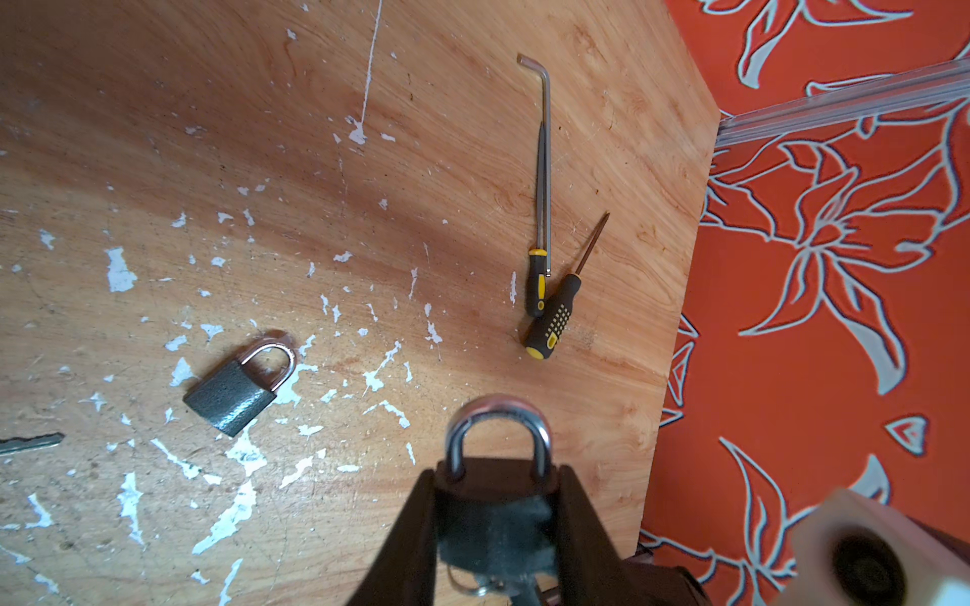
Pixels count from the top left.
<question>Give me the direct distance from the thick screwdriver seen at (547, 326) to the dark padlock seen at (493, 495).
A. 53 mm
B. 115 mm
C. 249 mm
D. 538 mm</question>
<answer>C.</answer>
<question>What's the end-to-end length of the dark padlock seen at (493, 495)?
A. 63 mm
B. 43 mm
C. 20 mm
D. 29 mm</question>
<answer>B.</answer>
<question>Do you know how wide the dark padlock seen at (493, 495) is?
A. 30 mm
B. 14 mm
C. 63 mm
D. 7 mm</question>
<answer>A.</answer>
